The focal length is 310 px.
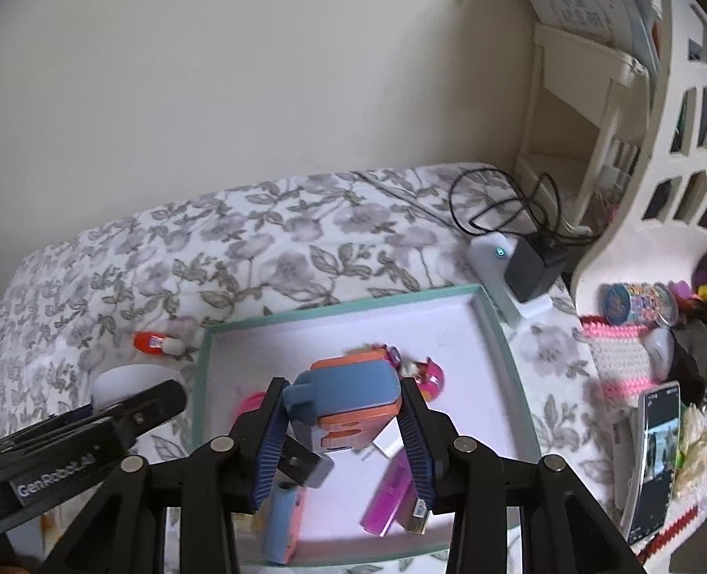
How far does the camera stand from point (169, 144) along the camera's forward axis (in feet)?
1.452

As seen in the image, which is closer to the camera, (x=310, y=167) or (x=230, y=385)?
(x=230, y=385)

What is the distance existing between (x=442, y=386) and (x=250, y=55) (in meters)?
0.506

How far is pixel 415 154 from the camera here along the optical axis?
51.3 cm

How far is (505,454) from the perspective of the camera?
22.2 centimetres

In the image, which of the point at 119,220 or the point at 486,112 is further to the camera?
the point at 119,220

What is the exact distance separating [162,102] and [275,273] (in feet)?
1.224

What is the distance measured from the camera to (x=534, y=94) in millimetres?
397

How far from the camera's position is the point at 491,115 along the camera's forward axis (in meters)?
0.455

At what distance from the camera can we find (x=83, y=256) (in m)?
0.467

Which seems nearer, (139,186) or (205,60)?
(205,60)

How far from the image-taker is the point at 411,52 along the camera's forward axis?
37.5 centimetres

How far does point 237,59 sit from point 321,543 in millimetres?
605

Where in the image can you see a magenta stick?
[390, 496]

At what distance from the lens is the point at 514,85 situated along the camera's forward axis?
406 millimetres

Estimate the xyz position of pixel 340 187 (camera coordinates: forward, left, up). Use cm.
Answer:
(47.1, 1.9, 15.7)

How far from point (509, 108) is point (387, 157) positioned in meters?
0.250

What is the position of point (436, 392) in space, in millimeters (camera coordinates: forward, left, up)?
(241, -69, -86)
